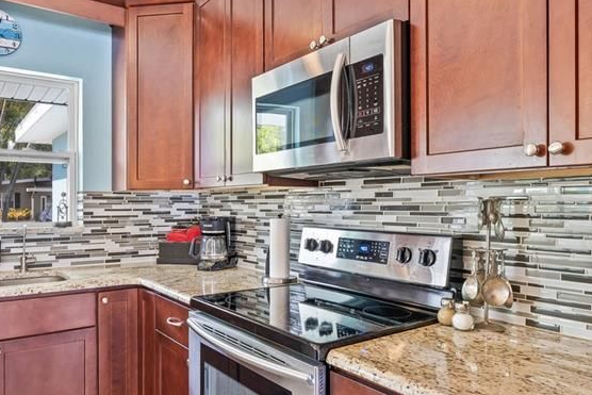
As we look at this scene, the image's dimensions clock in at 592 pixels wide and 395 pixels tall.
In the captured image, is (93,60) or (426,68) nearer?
(426,68)

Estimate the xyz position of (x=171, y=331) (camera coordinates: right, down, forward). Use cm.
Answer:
(-55, 59, 204)

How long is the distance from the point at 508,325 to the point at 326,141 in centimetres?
80

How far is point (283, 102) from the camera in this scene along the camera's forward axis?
5.99 ft

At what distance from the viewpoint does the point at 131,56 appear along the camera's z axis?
2.60 m

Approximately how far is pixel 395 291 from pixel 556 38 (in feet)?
3.12

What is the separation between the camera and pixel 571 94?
1.05m

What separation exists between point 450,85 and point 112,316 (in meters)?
1.84

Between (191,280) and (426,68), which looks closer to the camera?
(426,68)

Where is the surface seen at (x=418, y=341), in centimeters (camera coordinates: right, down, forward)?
(33, 39, 130)

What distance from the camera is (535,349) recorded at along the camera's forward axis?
1.23 metres

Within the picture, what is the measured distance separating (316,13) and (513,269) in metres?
1.09

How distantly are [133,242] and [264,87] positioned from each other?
59.3 inches

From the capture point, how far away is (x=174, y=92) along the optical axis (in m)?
2.56

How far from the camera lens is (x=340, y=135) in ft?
4.94

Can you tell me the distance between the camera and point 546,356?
118 centimetres

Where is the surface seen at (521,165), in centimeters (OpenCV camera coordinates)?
(53, -7, 114)

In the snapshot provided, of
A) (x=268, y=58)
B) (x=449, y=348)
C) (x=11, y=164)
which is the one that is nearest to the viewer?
(x=449, y=348)

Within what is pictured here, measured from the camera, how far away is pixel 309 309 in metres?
1.65

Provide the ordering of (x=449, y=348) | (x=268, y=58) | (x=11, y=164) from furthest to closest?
(x=11, y=164) → (x=268, y=58) → (x=449, y=348)

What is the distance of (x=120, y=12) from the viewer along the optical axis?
2601mm

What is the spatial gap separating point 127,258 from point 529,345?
2297 mm

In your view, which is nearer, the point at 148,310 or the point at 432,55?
the point at 432,55
